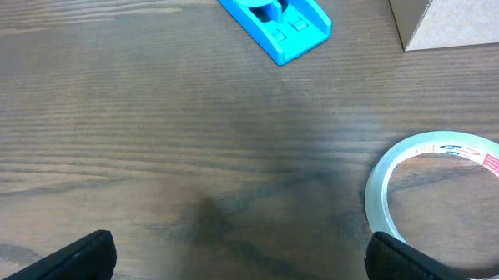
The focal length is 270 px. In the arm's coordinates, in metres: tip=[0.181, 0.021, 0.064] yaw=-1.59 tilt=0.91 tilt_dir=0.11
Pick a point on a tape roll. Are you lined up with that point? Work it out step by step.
Tape roll: pixel (465, 145)
Spot straight below the gripper: (256, 259)
Offset right in the image ~ 0.129 m
Offset up in the image ~ 0.063 m
Image right, in the arm's axes = (cos(yaw), sin(yaw)) = (cos(-1.59), sin(-1.59)) = (-0.019, -1.000)
Image up, in the arm's axes = (-sin(yaw), cos(yaw)) = (1.000, -0.019)
Move = offset right * image right + offset up * image up = 0.129 * (-0.019, -1.000) + 0.063 * (1.000, -0.019) = (0.061, -0.130) m
Target = tip + move = (0.181, 0.021) + (0.061, -0.130) = (0.242, -0.109) m
Distance to move = sqrt(0.061**2 + (-0.130)**2) = 0.144 m
Lined up (within 0.02 m)? 0.144 >= 0.02, so no
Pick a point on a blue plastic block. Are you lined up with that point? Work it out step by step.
Blue plastic block: pixel (289, 24)
Spot straight below the gripper: (256, 259)
Offset right in the image ~ 0.032 m
Offset up in the image ~ 0.184 m
Image right, in the arm's axes = (cos(yaw), sin(yaw)) = (cos(-1.59), sin(-1.59)) = (-0.019, -1.000)
Image up, in the arm's axes = (-sin(yaw), cos(yaw)) = (1.000, -0.019)
Move = offset right * image right + offset up * image up = 0.032 * (-0.019, -1.000) + 0.184 * (1.000, -0.019) = (0.183, -0.035) m
Target = tip + move = (0.181, 0.021) + (0.183, -0.035) = (0.364, -0.014) m
Distance to move = sqrt(0.183**2 + (-0.035)**2) = 0.186 m
Lined up (within 0.02 m)? 0.186 >= 0.02, so no
